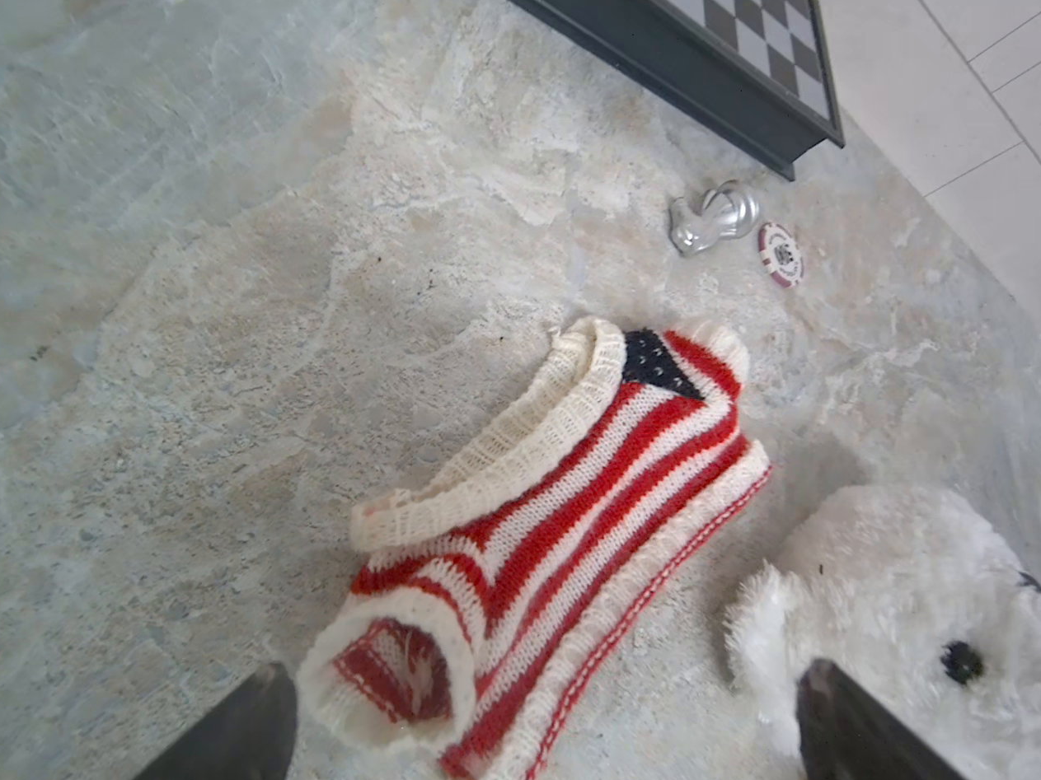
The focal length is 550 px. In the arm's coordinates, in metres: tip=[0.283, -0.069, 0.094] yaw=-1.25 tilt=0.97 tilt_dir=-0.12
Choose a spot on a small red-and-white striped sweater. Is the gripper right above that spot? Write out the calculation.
Small red-and-white striped sweater: pixel (524, 556)
Going straight down, the gripper lands at: (395, 663)
Gap right in the image ≈ 0.039 m
Gap up in the image ≈ 0.028 m
Image right, in the arm's axes = (cos(yaw), sin(yaw)) = (cos(-1.25), sin(-1.25)) = (0.315, -0.949)
Image up, in the arm's axes = (-sin(yaw), cos(yaw)) = (0.949, 0.315)
Move = gap right · image right + gap up · image up = 0.039 · (0.315, -0.949) + 0.028 · (0.949, 0.315) = (0.039, -0.028) m
Goal = tip + move = (0.283, -0.069) + (0.039, -0.028) = (0.322, -0.097) m
Length of the move = √(0.039² + (-0.028)²) = 0.048 m
Lined up (within 0.02 m)? 0.048 ≥ 0.02, so no
